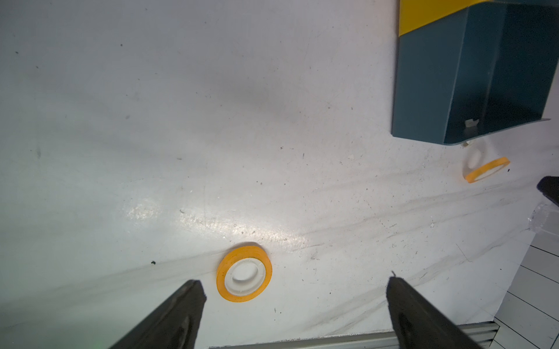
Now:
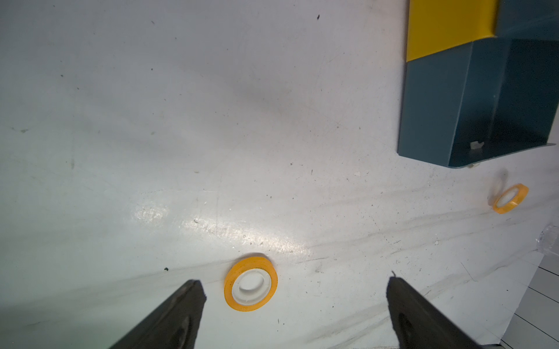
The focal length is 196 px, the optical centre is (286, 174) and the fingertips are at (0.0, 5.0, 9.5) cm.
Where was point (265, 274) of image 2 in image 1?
[259, 263]
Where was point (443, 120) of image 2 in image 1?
[438, 96]
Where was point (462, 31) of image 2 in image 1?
out of view
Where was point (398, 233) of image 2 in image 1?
[394, 217]
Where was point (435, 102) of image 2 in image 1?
[429, 77]
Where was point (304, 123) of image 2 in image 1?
[293, 103]
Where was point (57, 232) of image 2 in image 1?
[28, 227]
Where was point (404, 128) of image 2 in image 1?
[397, 108]
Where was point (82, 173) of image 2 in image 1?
[50, 163]
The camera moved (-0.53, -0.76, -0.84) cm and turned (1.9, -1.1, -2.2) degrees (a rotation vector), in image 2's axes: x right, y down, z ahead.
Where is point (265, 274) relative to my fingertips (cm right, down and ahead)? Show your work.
Match in image 1: (259, 263)
Lens distortion: small
With the camera's turn undone = (259, 263) rotated by (-1.9, 1.1, 2.2) degrees = (259, 270)
Shift in x = 259 - 265 = -6 px, too small to triangulate
Estimated depth ≈ 20.9 cm
Right of the camera ≈ -2.2 cm
Down from the camera ≈ 9.9 cm
From the fingertips = (right, down, depth) - fingertips = (-2.2, 9.9, 20.9) - (0.0, 5.0, 9.5) = (-2.2, 4.9, 11.4) cm
Would the fingertips close on that exact spot? no
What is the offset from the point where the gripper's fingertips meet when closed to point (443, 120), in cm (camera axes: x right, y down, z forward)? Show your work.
Match in image 1: (438, 96)
Lens distortion: small, but non-square pixels can throw off triangulation
Estimated depth ≈ 18.7 cm
Right of the camera ≈ 14.9 cm
Down from the camera ≈ -4.8 cm
From the fingertips = (right, down, depth) - fingertips = (14.9, -4.8, 18.7) - (0.0, 5.0, 9.5) = (14.9, -9.8, 9.2) cm
Would the fingertips close on that exact spot? no
